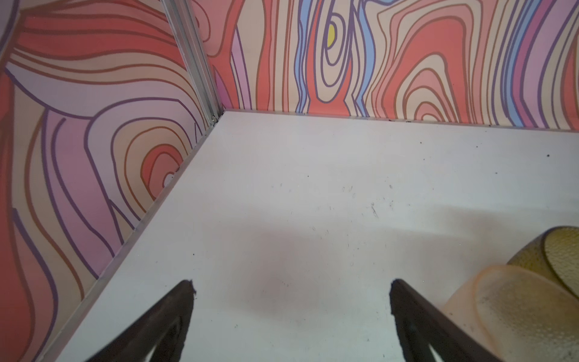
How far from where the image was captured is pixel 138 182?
319 mm

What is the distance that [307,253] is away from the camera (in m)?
0.243

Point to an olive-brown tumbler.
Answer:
(557, 256)

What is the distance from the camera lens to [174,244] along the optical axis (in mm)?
259

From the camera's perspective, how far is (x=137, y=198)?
0.319 m

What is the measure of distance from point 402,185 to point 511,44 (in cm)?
28.6

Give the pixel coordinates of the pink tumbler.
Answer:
[516, 320]

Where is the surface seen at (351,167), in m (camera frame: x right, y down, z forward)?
(0.097, -0.015, 0.328)

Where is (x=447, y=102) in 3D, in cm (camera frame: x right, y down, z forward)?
(30.9, -13.8, 39.9)

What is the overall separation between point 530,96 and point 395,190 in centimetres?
32.8

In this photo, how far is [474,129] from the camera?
374mm

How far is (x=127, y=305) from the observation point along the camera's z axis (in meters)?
0.218

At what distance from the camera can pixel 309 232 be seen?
0.857ft

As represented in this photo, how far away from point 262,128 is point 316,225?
0.736 ft

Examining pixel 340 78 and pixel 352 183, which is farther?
pixel 340 78

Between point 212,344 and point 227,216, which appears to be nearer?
point 212,344

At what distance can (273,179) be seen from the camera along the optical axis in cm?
32.2

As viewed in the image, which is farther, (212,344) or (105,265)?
(105,265)

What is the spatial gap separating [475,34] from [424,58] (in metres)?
0.071
